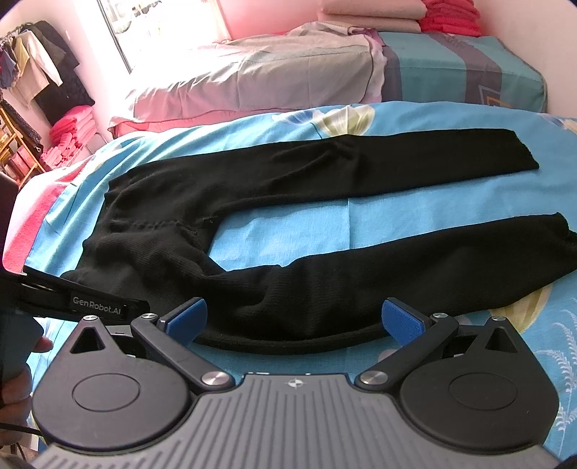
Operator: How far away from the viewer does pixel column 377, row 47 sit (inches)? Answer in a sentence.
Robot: Looking through the camera, pixel column 377, row 47 is about 29 in away.
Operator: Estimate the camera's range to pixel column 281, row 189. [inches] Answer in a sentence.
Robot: Pixel column 281, row 189 sits 15 in from the camera.
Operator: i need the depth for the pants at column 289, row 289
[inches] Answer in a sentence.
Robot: The pants at column 289, row 289 is at a depth of 10 in.
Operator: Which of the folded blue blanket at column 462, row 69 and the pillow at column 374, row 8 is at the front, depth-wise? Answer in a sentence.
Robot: In the comparison between the folded blue blanket at column 462, row 69 and the pillow at column 374, row 8, the closer to the camera is the folded blue blanket.
